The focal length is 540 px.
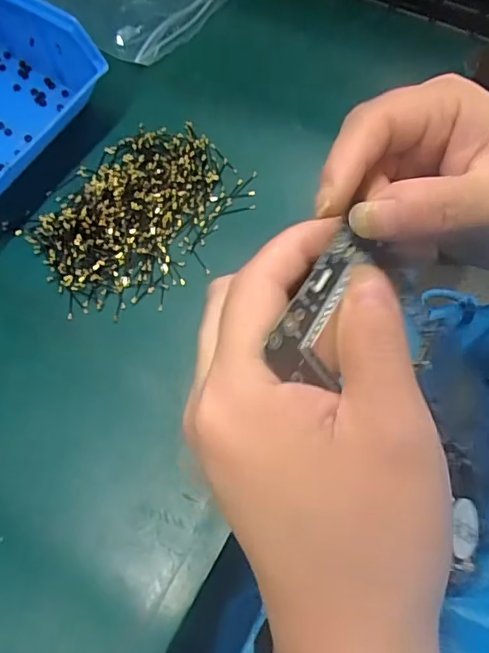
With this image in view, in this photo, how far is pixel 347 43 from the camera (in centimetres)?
36.3

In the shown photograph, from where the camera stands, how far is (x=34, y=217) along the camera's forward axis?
0.329m

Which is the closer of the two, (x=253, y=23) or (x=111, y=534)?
(x=111, y=534)

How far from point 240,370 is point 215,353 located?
1.1cm

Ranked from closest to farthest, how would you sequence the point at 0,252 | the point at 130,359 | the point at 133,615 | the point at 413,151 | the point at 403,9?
1. the point at 413,151
2. the point at 133,615
3. the point at 130,359
4. the point at 0,252
5. the point at 403,9

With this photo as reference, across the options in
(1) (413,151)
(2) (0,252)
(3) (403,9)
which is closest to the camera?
(1) (413,151)

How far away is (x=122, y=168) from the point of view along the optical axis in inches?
12.83

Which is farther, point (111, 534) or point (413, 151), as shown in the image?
point (111, 534)

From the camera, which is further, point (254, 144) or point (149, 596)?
point (254, 144)

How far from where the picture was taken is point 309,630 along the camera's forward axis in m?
0.134

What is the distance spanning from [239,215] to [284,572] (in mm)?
225

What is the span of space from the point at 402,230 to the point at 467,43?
26.4 cm

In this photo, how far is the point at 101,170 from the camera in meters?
0.335

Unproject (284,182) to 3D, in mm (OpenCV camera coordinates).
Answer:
(24, -89, 328)

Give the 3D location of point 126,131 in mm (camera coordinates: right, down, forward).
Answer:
(-77, -127, 345)

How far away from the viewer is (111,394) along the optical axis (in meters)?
0.289

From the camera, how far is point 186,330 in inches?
11.77

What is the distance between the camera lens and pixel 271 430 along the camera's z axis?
0.433 feet

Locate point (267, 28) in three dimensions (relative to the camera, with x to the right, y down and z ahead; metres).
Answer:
(0.016, -0.209, 0.366)

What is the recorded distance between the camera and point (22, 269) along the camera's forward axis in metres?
0.320

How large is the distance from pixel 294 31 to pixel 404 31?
0.076 metres

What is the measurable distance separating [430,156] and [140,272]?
7.24 inches

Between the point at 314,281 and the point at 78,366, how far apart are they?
0.182 metres
